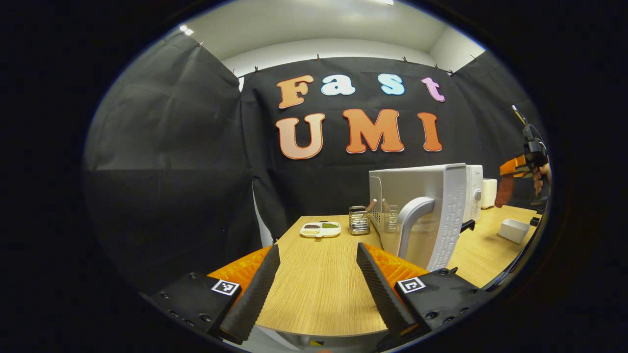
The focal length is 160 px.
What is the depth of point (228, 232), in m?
0.732
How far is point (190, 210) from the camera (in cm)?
52.5
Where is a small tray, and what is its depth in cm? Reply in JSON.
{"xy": [324, 232], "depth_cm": 57.8}
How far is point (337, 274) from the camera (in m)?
0.305
